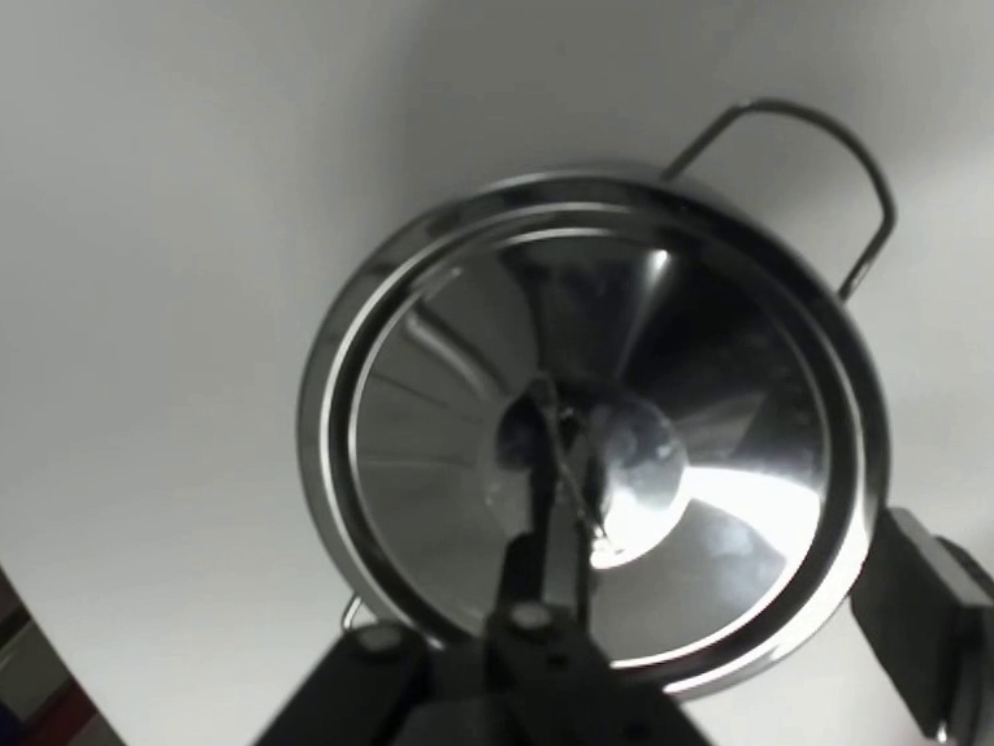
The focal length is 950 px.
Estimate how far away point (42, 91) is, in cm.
21.5
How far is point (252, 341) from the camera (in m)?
0.234
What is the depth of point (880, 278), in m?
0.213
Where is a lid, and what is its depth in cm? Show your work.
Pixel: (577, 285)
Opposite edges: (313, 357), (883, 485)
Size in the image = √((883 - 313)² + (485 - 357)²) = 584 px
Real size ≈ 9.4 cm
Distance from the camera = focal length × real size / size in the image = 950 × 9.4 / 584 = 15.3 cm
